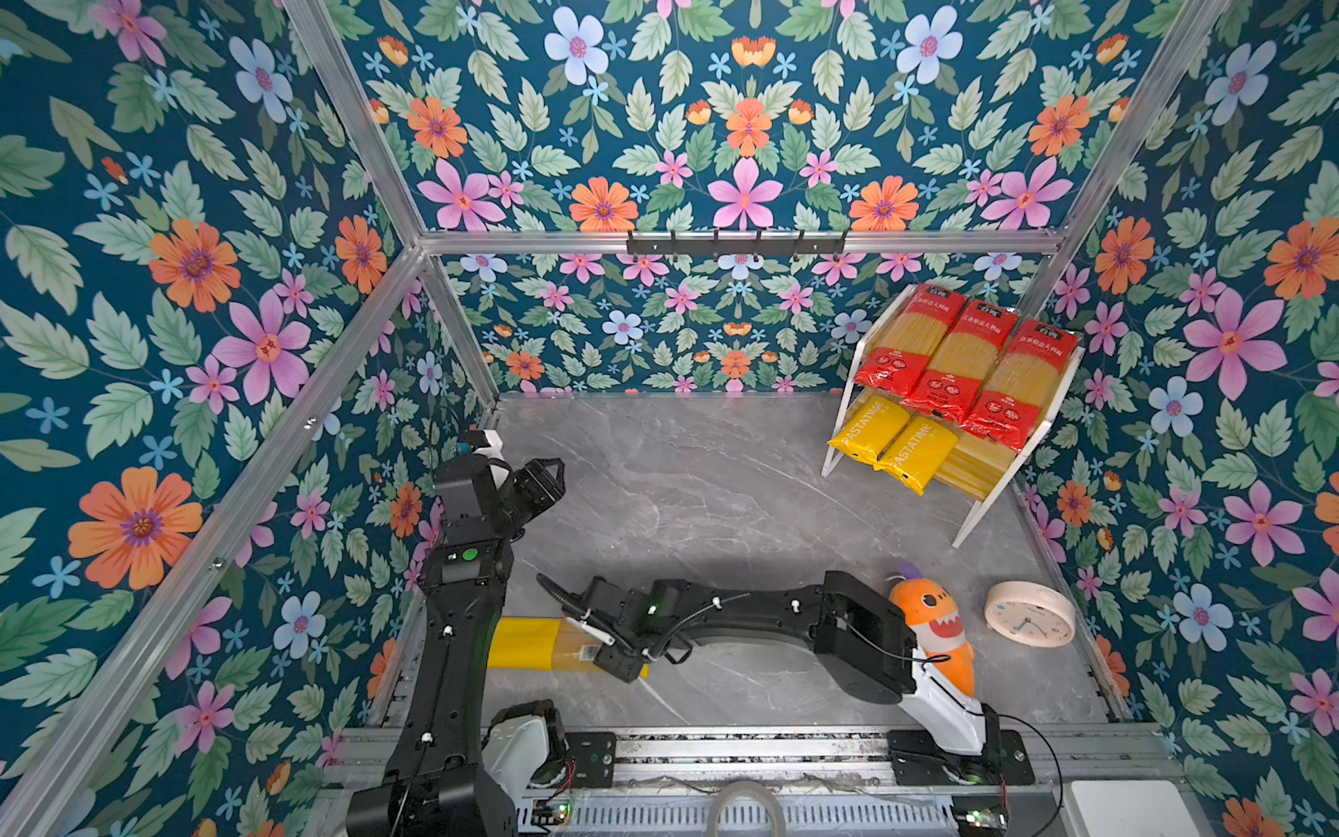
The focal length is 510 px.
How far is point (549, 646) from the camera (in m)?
0.83
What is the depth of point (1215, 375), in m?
0.69
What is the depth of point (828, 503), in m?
1.05
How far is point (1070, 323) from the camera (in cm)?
95.8
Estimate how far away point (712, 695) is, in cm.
82.0
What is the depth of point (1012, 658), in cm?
85.9
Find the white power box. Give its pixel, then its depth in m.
(1118, 808), 1.243 m
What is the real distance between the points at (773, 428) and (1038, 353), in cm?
53.9
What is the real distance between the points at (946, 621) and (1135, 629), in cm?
32.3
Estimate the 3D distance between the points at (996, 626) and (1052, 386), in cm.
41.1
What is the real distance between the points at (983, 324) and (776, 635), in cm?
62.1
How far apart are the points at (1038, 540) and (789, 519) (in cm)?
51.1
